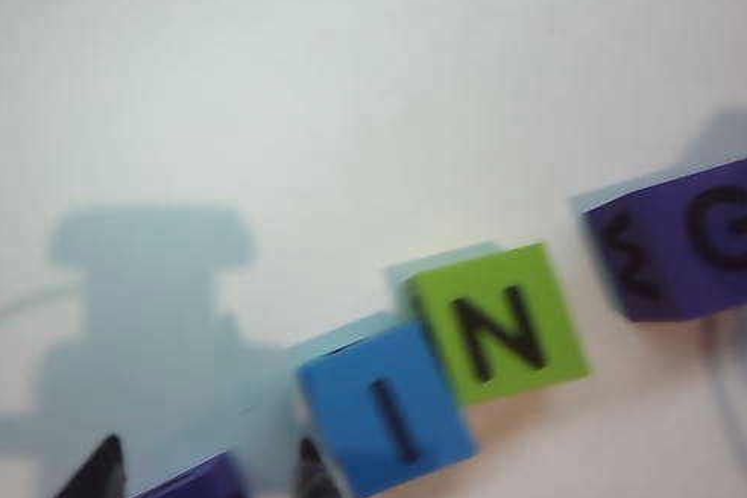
The blue block located at column 392, row 428 has a width of 5 cm.
The picture puts the purple block located at column 673, row 239 at a depth of 25 cm.
The camera depth at the blue block located at column 392, row 428 is 25 cm.
